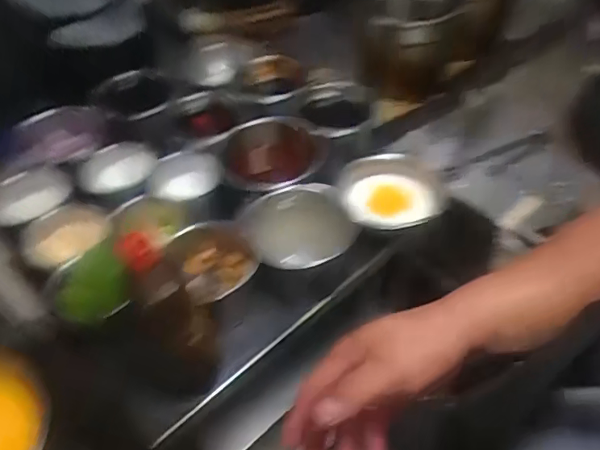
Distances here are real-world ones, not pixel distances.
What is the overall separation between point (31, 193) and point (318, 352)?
0.582m

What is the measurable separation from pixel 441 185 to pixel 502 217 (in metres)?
0.129

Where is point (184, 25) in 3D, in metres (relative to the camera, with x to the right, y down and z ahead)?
(-0.303, -0.523, 1.314)

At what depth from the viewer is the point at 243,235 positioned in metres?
0.721

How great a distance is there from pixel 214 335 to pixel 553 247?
1.526 feet

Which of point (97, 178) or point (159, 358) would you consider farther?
point (97, 178)

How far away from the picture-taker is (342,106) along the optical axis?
1000 mm

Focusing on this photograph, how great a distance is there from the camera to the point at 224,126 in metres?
0.943

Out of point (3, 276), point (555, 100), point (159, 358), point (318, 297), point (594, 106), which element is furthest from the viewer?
point (3, 276)

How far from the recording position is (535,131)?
1.000 m

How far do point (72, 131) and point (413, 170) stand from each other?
654mm

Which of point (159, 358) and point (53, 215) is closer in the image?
point (159, 358)

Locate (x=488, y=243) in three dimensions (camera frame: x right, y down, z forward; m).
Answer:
(0.324, 0.033, 0.863)

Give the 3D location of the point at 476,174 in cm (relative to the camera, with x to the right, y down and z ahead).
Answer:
(33.4, -9.6, 95.0)

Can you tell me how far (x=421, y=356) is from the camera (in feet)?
1.170

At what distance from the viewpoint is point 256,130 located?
88.5cm

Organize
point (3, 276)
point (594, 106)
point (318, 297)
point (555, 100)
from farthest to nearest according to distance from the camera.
point (3, 276)
point (555, 100)
point (594, 106)
point (318, 297)

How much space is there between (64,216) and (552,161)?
35.56 inches

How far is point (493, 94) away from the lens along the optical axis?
1083 millimetres

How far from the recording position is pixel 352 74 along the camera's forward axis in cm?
147.6

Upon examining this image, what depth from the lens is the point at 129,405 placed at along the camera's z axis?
0.696m

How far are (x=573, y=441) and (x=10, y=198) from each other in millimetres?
891

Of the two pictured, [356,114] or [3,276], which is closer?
[356,114]
